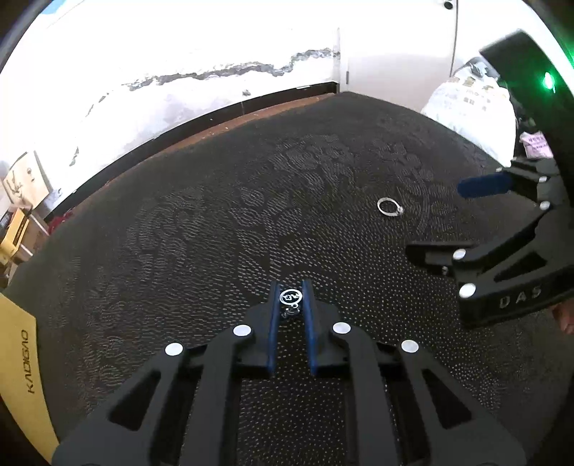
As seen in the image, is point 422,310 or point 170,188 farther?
point 170,188

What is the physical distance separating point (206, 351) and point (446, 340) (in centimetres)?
13.5

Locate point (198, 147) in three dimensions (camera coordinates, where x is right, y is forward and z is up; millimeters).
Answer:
(-115, 253, 109)

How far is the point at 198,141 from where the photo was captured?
0.865ft

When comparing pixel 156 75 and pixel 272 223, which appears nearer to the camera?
pixel 272 223

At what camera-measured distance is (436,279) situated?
125mm

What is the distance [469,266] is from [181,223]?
0.661 feet

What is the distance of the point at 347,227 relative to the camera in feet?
0.520

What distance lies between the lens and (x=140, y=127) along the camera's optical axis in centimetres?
99.9

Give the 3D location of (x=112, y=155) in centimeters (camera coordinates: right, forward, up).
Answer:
(-109.5, 98.8, 48.2)

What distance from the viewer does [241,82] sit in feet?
3.796

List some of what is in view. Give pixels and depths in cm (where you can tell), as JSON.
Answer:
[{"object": "silver ring", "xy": [390, 207]}, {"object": "small round charm", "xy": [291, 296], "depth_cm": 12.4}, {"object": "dark patterned cloth", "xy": [215, 222], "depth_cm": 17.1}, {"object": "yellow box", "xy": [22, 344]}]

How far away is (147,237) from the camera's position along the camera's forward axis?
0.167 metres

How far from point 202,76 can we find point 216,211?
1.317 metres

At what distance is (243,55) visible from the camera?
3.373 feet

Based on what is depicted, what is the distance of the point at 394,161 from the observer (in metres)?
0.206

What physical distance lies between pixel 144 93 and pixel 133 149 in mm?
365
